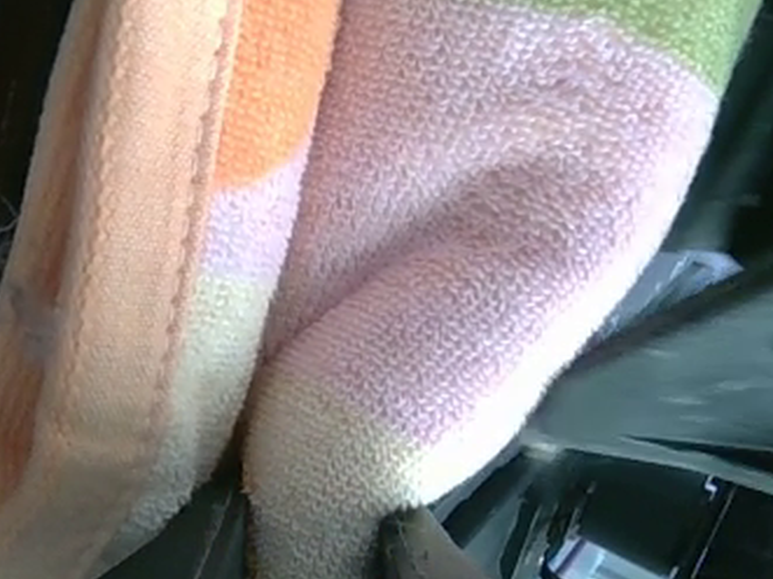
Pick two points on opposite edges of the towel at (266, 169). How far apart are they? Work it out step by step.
Physical size ≈ 7.7 cm
Opposite edges: (45, 110), (641, 270)
Size in pixels = √((641 − 45)² + (270 − 110)²) = 617 px
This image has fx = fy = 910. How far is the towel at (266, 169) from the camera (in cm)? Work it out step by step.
Depth = focal length × physical size ÷ size in pixels = 910 × 7.7 ÷ 617 = 11.4 cm
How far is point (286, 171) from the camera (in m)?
0.114
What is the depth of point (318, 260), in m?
0.122
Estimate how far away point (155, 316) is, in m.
0.104
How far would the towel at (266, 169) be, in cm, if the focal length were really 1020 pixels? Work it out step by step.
Depth = focal length × physical size ÷ size in pixels = 1020 × 7.7 ÷ 617 = 12.7 cm
